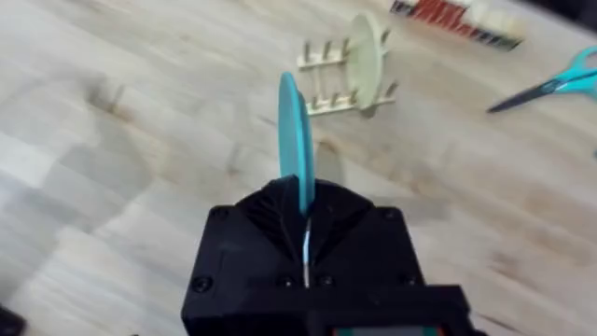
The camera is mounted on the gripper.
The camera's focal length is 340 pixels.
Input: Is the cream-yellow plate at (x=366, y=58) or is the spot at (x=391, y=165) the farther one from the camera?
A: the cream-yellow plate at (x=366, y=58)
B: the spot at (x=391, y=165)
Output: B
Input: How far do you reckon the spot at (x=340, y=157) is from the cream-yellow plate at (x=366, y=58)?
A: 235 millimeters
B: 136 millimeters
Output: B
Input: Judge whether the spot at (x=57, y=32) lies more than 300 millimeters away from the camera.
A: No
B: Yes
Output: B
